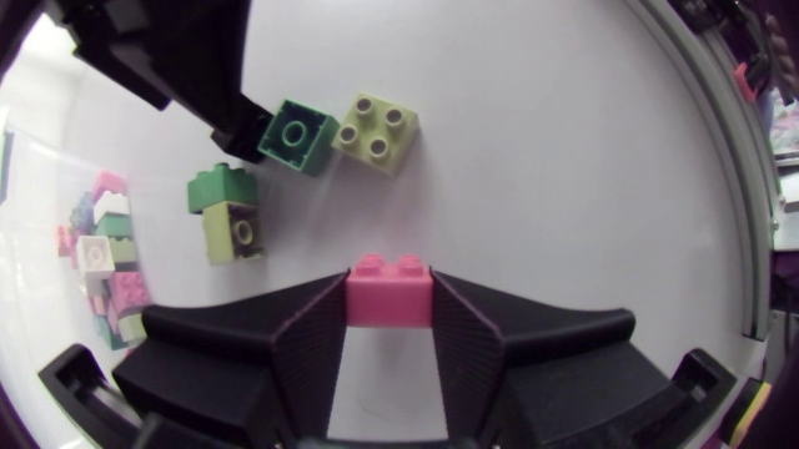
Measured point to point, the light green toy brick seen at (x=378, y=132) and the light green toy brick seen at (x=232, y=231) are 8.9 centimeters apart.
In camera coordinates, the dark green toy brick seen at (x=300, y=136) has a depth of 14.1 centimeters.
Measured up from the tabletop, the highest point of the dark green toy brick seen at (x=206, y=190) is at 3.1 centimeters.
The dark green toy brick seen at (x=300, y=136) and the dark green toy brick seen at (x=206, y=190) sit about 6.0 centimeters from each other.
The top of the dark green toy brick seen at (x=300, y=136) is 2.3 centimeters above the tabletop.
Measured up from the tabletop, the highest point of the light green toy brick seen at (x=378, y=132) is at 2.3 centimeters.
